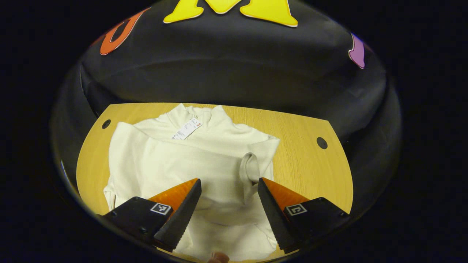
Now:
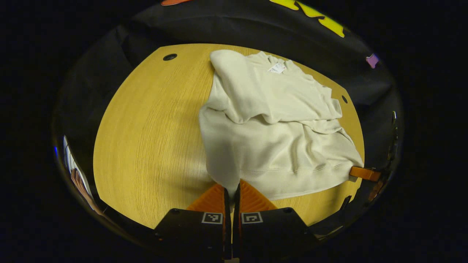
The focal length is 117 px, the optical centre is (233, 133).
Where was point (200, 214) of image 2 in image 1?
on the gripper
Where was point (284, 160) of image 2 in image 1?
hidden
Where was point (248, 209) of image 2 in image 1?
on the gripper
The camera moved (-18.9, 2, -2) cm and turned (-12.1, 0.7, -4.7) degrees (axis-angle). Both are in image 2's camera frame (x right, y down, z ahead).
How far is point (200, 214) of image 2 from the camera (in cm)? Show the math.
Same point in image 1: it moves with the camera, so can't triangulate
Estimated depth ≈ 6.1 cm
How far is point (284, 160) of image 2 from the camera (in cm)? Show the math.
Same point in image 1: hidden, so can't triangulate
Estimated depth ≈ 17.3 cm
